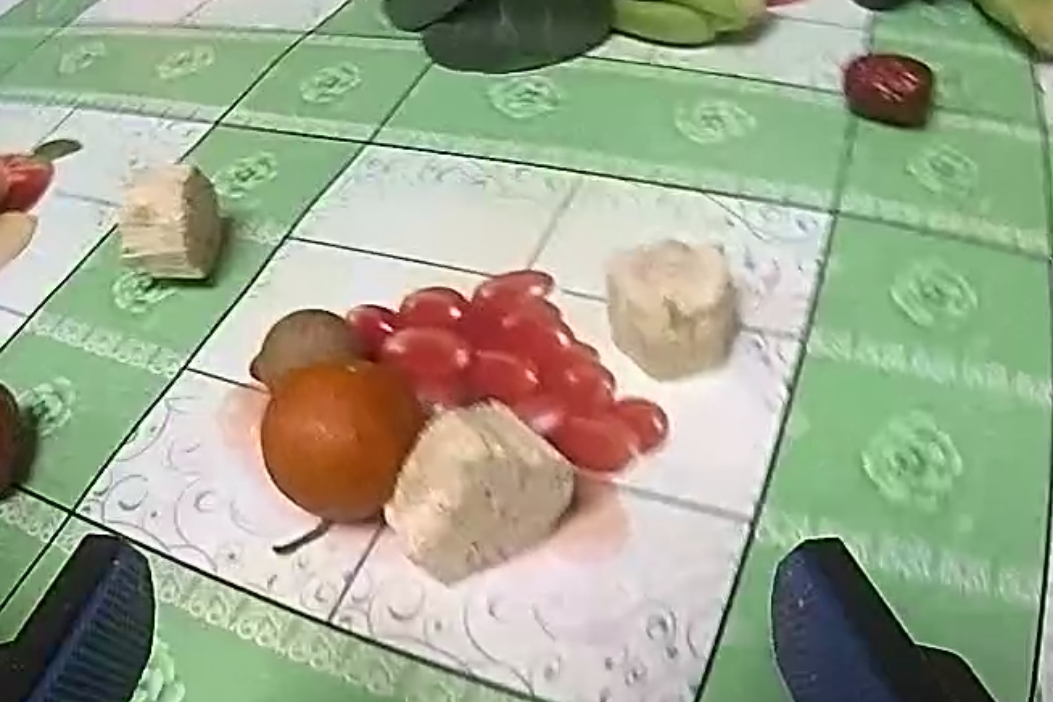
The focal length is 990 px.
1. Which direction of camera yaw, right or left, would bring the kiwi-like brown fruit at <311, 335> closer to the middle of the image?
Left
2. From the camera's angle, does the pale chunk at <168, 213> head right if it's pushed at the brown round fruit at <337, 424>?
Yes
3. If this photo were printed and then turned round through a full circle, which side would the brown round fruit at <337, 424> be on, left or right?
Left
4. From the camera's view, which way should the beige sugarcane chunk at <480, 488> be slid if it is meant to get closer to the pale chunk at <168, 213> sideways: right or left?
Left
